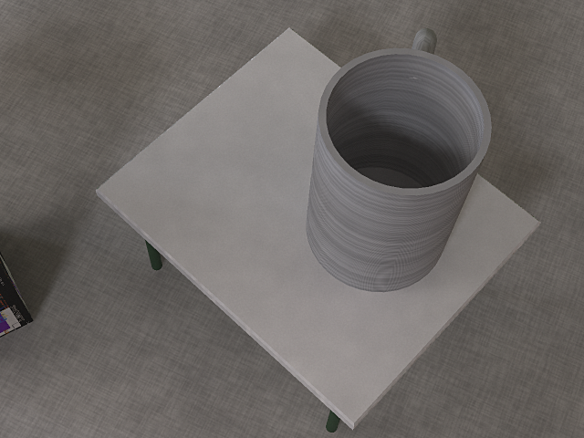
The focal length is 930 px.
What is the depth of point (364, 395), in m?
0.417
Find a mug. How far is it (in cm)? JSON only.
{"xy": [394, 144], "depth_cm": 44.4}
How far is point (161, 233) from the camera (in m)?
0.449
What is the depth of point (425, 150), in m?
0.435
